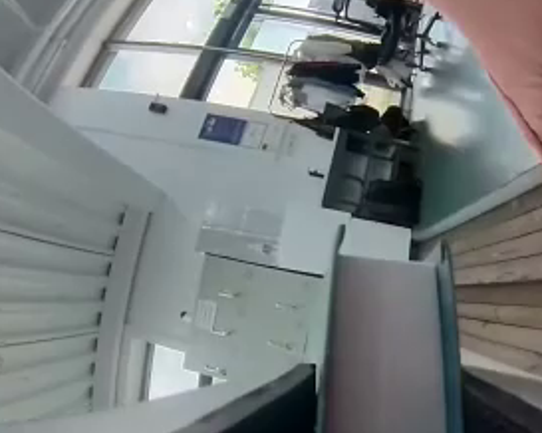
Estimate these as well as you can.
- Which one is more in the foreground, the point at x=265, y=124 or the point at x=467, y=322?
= point at x=467, y=322
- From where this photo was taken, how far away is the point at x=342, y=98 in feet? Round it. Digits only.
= 10
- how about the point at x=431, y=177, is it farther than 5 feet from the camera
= yep
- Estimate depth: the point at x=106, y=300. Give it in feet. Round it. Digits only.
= 10
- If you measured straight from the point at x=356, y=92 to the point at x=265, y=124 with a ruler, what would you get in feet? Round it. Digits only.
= 3
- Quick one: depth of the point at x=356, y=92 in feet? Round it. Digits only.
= 10
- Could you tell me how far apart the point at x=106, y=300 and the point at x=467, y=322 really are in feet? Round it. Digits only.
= 10
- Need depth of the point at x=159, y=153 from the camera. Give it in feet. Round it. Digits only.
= 11
